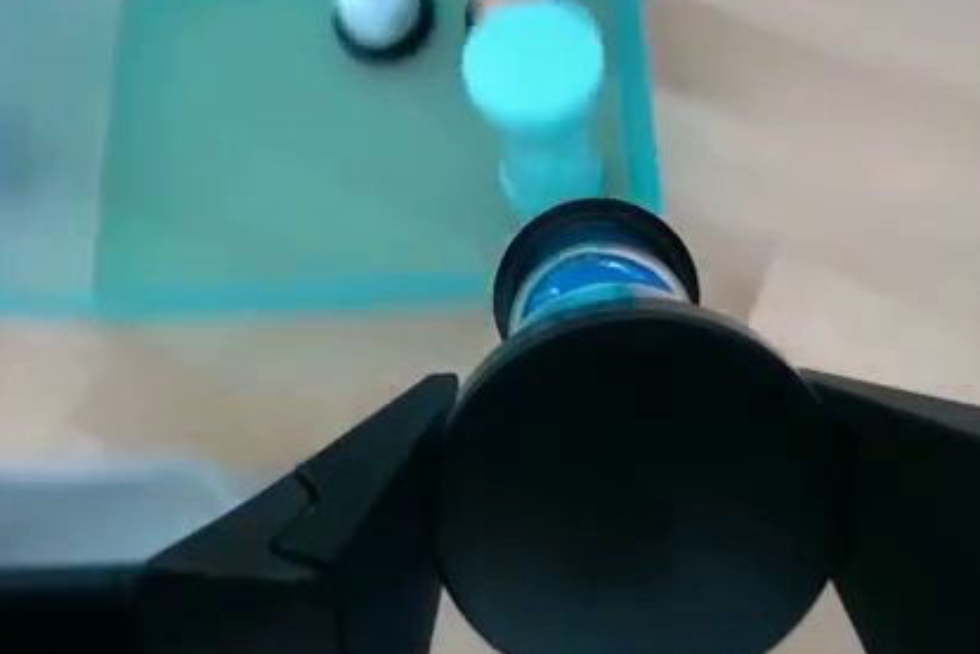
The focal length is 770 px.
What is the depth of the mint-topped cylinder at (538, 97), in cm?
23.5
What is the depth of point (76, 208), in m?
0.341
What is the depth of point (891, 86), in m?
0.332
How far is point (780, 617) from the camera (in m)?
0.087
